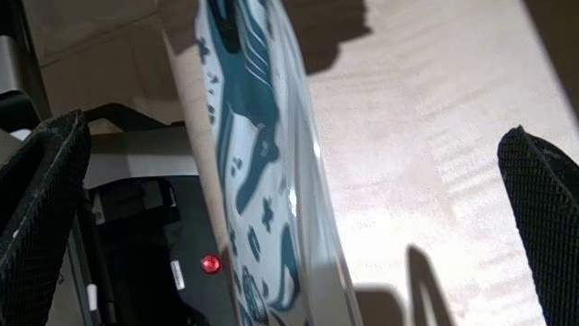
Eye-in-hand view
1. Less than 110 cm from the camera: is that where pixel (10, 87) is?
Yes
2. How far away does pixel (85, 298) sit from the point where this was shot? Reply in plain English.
The estimated depth of pixel (85, 298) from the camera is 45 cm.
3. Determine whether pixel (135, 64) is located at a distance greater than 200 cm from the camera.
No
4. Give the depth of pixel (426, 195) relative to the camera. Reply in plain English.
Pixel (426, 195) lies at roughly 33 cm from the camera.
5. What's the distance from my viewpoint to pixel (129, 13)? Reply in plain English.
Pixel (129, 13) sits 126 cm from the camera.
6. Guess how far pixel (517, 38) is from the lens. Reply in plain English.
In camera coordinates, pixel (517, 38) has a depth of 34 cm.
